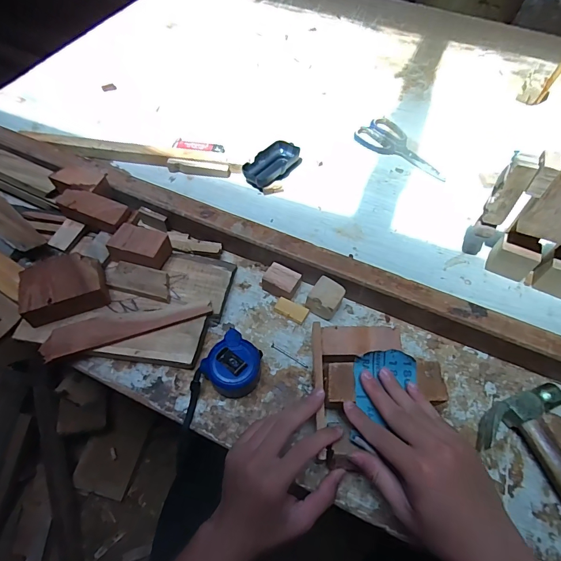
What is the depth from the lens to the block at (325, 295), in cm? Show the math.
Opposite edges: (335, 281), (315, 314)
Actual span across the line of sight ≈ 5.0 cm
Span in the image = √((335 − 315)² + (314 − 281)²) = 39 px
Focal length ≈ 370 px
Depth = focal length × actual span / span in the image = 370 × 5.0 / 39 = 47.4 cm
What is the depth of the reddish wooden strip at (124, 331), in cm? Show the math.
Opposite edges: (39, 351), (208, 304)
Actual span across the line of sight ≈ 20.8 cm
Span in the image = √((208 − 39)² + (351 − 304)²) = 175 px
Depth = focal length × actual span / span in the image = 370 × 20.8 / 175 = 44.0 cm
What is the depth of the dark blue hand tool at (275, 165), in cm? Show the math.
Opposite edges: (246, 181), (299, 147)
Actual span across the line of sight ≈ 10.8 cm
Span in the image = √((299 − 246)² + (181 − 147)²) = 63 px
Depth = focal length × actual span / span in the image = 370 × 10.8 / 63 = 63.4 cm
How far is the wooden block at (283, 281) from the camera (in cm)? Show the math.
Opposite edges: (263, 273), (297, 289)
Actual span across the line of sight ≈ 5.0 cm
Span in the image = √((297 − 263)² + (289 − 273)²) = 38 px
Depth = focal length × actual span / span in the image = 370 × 5.0 / 38 = 48.7 cm
